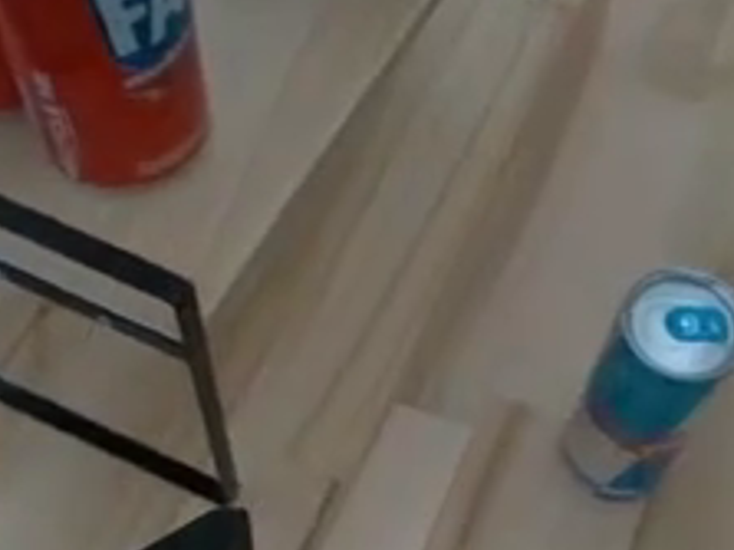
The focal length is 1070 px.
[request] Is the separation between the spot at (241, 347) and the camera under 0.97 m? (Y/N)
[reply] Y
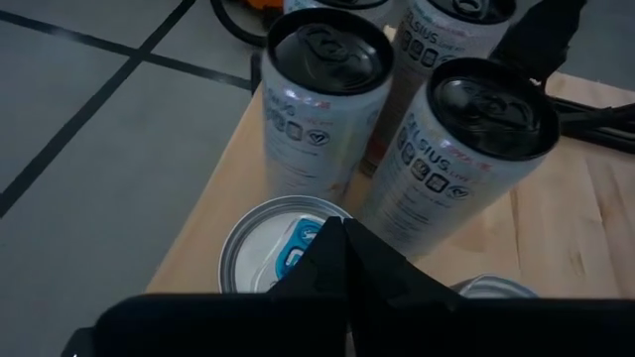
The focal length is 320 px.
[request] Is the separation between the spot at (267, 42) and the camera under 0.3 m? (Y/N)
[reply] Y
